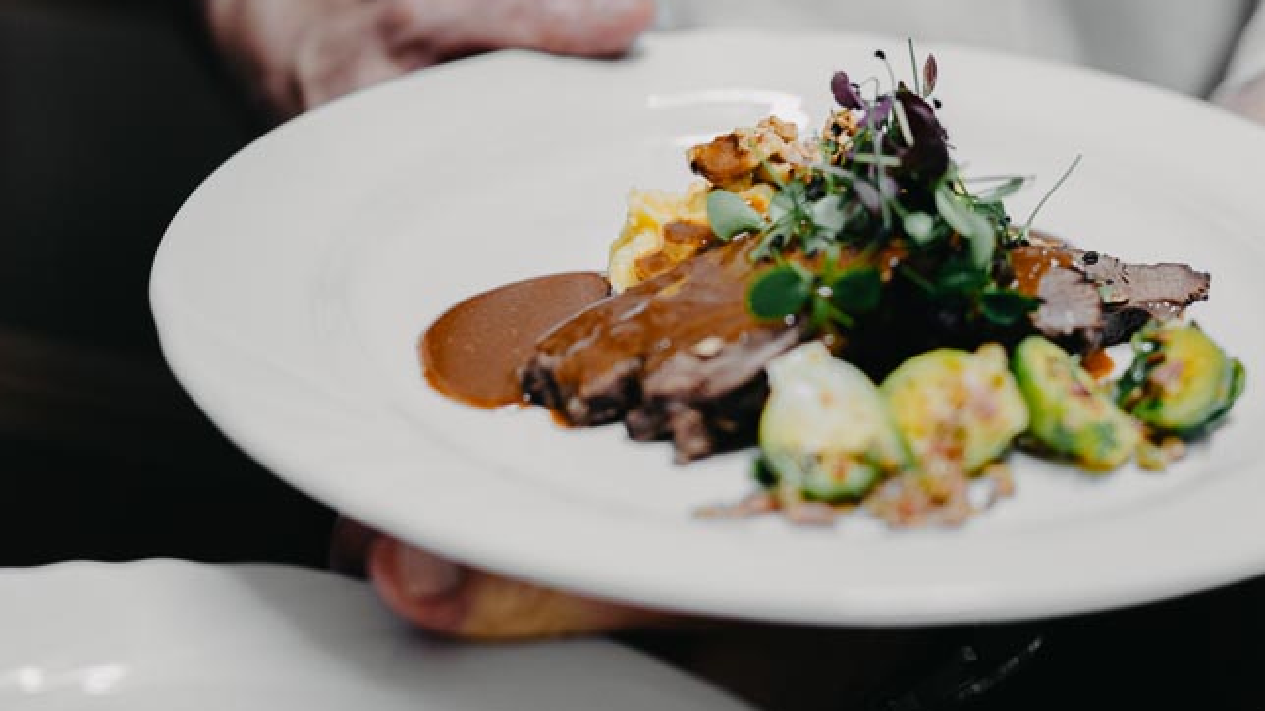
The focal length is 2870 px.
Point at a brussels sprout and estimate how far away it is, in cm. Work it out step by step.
Pixel: (825, 427)
Edges: (788, 350), (859, 495)
Apparent span = sqrt((859 - 788)^2 + (495 - 350)^2) = 161 px
True span ≈ 3.4 cm
Distance = focal length * true span / apparent span = 2870 * 3.4 / 161 = 60.6 cm
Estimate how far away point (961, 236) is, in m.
0.652
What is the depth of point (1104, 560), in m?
0.555
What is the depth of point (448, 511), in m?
0.557
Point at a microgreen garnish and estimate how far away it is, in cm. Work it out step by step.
Pixel: (880, 213)
Edges: (714, 224), (1053, 193)
Apparent span = sqrt((1053 - 714)^2 + (224 - 193)^2) = 340 px
True span ≈ 7.9 cm
Distance = focal length * true span / apparent span = 2870 * 7.9 / 340 = 66.7 cm
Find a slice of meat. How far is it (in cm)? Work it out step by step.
Pixel: (666, 356)
Edges: (527, 397), (798, 323)
Apparent span = sqrt((798 - 527)^2 + (397 - 323)^2) = 281 px
True span ≈ 6.2 cm
Distance = focal length * true span / apparent span = 2870 * 6.2 / 281 = 63.3 cm
